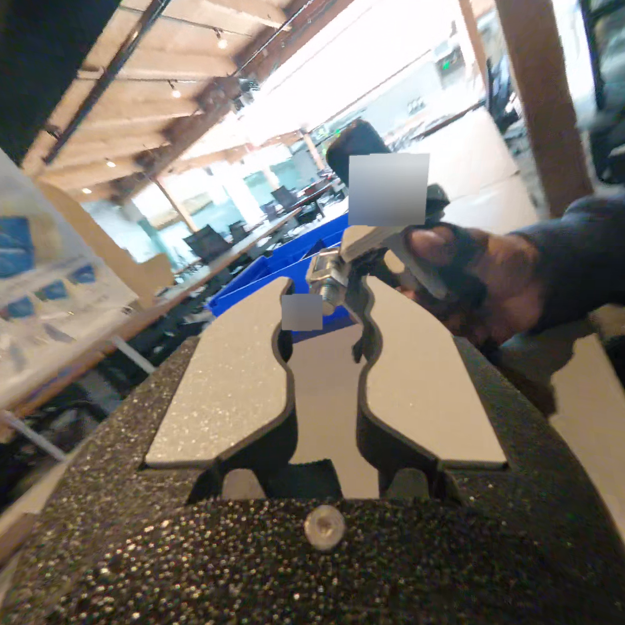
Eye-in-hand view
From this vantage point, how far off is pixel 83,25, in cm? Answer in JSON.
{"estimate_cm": 220.9}
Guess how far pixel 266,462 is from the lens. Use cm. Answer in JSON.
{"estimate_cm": 7.2}
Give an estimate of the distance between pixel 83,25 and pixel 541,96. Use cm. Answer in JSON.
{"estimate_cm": 282.1}
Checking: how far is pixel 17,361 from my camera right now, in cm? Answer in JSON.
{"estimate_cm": 39.5}
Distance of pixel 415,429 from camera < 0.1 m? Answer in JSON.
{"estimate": true}
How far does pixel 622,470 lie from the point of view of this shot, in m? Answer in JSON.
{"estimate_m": 0.144}
